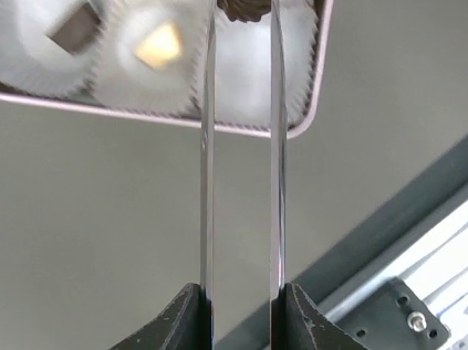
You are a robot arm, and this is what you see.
Input: Which side of the image centre has room free of the chocolate @ column 73, row 34, right or left?
Output: right
Input: Is it false that the chocolate @ column 73, row 34 sits left of the photo's centre?
Output: no
